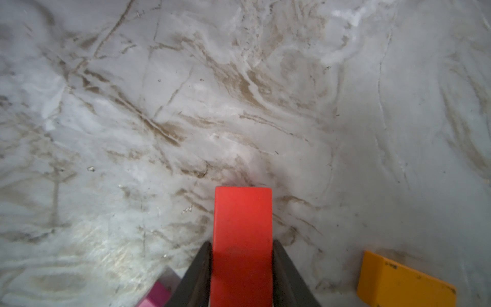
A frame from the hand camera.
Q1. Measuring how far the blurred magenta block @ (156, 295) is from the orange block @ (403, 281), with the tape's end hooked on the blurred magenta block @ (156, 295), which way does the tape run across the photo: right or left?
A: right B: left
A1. A

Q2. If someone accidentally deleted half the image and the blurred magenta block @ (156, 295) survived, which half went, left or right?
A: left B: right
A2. B

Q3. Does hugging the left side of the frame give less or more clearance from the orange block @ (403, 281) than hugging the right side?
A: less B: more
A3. B

